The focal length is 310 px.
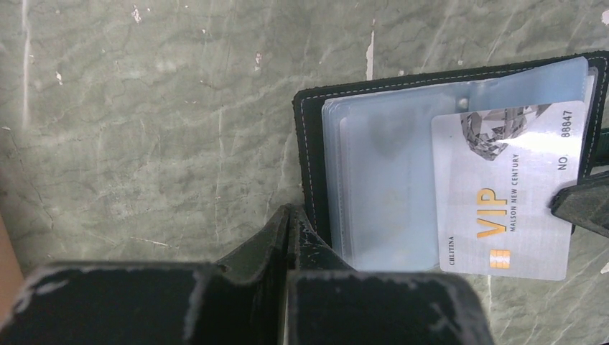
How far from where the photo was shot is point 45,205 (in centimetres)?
13.2

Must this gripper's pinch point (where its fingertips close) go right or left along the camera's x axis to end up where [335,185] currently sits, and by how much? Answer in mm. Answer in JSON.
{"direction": "right", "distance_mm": 20}

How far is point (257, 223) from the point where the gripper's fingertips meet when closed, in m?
0.018

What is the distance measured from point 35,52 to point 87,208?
2.54 inches

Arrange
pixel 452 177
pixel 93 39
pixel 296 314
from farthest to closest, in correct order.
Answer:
pixel 452 177 → pixel 93 39 → pixel 296 314

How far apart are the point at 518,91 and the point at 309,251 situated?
0.390 ft

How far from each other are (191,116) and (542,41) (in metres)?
0.165

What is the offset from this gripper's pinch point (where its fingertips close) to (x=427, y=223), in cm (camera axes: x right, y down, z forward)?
(6.6, 0.6, 0.0)

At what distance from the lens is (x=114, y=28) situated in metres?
0.115

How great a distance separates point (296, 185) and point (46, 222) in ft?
0.367

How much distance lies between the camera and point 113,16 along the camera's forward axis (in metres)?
0.114

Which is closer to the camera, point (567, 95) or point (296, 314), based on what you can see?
point (296, 314)

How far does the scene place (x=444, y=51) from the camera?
0.138m

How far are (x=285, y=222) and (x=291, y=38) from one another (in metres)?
0.074

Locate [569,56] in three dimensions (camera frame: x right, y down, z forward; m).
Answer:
(0.129, -0.057, 0.148)

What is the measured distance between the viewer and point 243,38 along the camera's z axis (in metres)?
0.124

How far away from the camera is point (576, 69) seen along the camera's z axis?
0.129 m

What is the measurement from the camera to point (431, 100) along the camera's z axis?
13.3cm

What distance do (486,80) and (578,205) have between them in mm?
63

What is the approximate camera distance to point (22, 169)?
0.414 feet

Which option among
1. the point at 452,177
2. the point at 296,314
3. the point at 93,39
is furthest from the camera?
the point at 452,177

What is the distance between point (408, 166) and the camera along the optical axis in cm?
13.8

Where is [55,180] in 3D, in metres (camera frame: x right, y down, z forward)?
(-0.105, 0.003, 0.130)

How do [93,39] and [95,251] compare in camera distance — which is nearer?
[93,39]

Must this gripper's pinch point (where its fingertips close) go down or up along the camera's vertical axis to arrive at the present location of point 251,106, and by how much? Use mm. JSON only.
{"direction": "up", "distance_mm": 46}

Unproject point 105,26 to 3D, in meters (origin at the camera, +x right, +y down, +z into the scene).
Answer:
(-0.074, -0.055, 0.114)
